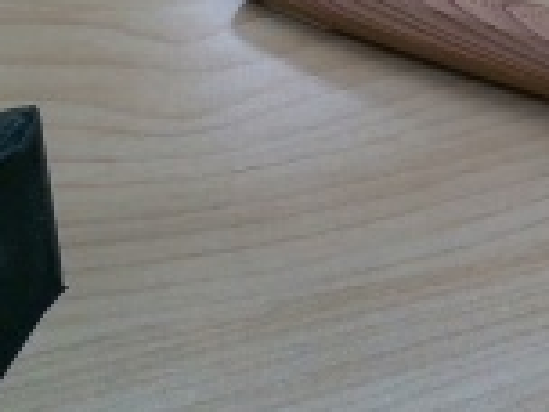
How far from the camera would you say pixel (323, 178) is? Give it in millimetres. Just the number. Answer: 158
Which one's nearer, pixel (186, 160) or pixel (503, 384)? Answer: pixel (503, 384)
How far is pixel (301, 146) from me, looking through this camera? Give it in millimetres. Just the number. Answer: 164
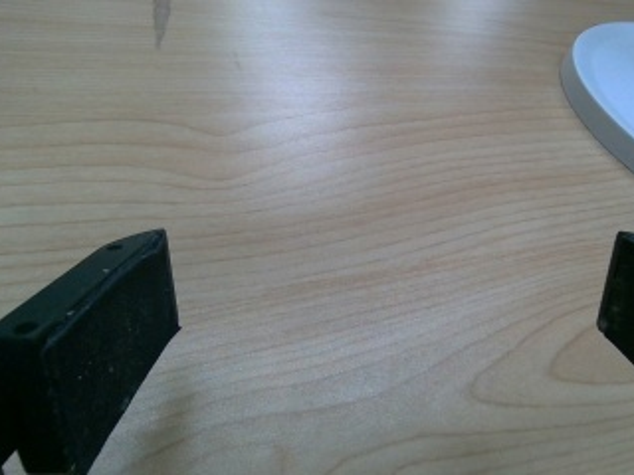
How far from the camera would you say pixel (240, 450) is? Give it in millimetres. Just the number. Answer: 101
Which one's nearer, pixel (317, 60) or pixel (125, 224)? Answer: pixel (125, 224)
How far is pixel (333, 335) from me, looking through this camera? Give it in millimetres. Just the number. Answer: 123
